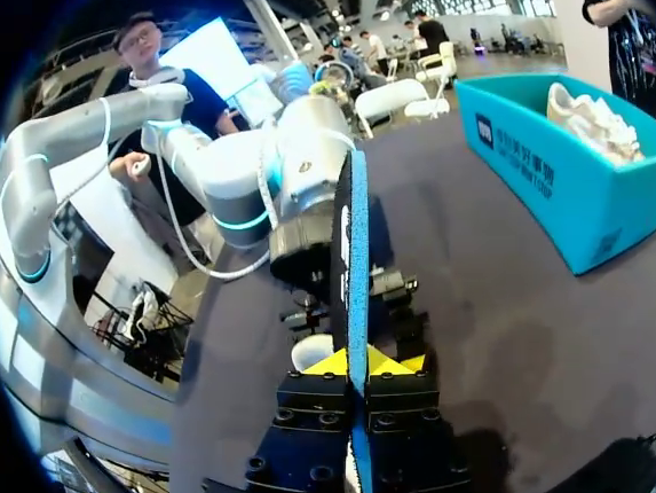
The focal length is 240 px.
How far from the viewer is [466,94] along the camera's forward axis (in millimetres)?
307

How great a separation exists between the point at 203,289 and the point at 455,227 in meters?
2.452

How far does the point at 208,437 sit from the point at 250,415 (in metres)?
0.100

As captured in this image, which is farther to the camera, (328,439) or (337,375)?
(337,375)

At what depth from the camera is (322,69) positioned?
2.380 metres

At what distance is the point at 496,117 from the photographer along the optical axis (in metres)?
0.244

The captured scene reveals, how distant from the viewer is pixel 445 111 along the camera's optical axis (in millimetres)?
1571

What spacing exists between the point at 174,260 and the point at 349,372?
131.11 inches

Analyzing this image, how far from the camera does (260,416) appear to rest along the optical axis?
0.783 feet

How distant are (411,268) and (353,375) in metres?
0.221

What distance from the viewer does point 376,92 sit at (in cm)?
115.2

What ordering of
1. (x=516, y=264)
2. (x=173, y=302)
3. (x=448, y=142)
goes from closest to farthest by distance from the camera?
1. (x=516, y=264)
2. (x=448, y=142)
3. (x=173, y=302)

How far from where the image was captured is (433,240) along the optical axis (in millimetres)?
299

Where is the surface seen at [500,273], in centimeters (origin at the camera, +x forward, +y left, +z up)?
(21.8, -19.2, -2.8)

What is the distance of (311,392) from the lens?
7.4 cm

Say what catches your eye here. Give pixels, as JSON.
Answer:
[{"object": "insole", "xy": [355, 242]}]

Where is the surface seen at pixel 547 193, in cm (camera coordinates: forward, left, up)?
(18.5, -24.7, 6.7)

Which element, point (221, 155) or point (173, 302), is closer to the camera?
point (221, 155)
